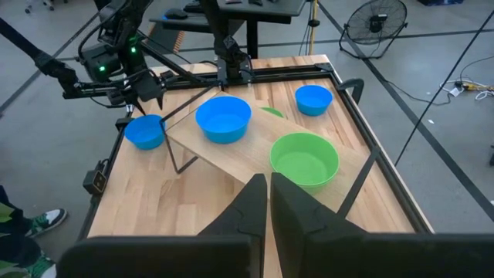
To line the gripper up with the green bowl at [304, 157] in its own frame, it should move 10.1 centimetres to the right and 14.3 centimetres down.
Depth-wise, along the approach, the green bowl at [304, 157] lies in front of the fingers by 33.9 centimetres.
